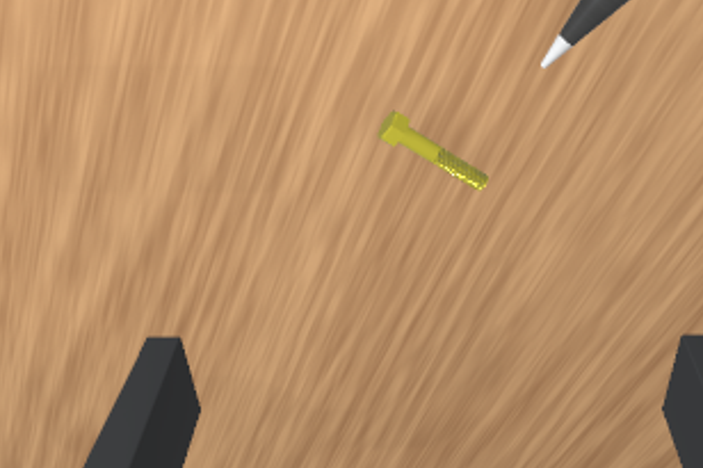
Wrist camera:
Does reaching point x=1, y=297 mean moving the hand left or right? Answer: left
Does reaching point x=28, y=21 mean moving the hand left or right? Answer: left
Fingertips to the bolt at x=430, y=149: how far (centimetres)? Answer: 7.8 centimetres
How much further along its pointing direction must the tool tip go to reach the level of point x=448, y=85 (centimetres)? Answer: 8.5 centimetres
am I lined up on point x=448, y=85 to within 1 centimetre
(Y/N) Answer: N
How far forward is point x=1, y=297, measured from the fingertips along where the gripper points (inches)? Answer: 3.2 inches
